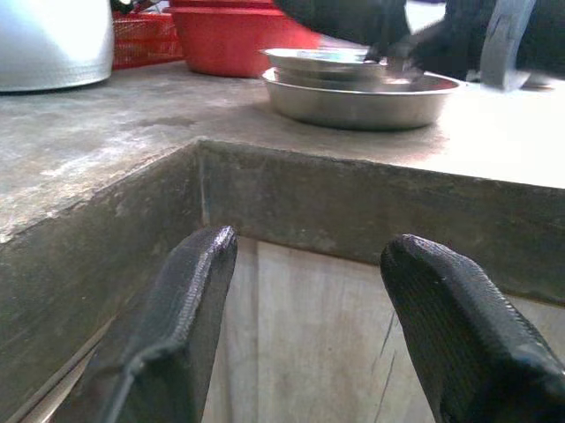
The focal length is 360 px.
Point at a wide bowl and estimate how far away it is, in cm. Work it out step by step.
Position in the image: (342, 109)
Opposite edges: (270, 98), (443, 103)
Span in the image = sqrt((443 - 270)^2 + (103 - 98)^2) = 173 px
Physical span: about 14.5 cm
Depth = focal length * physical span / span in the image = 360 * 14.5 / 173 = 30.2 cm
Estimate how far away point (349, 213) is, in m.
0.25
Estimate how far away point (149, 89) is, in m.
0.44
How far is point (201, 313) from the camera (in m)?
0.07
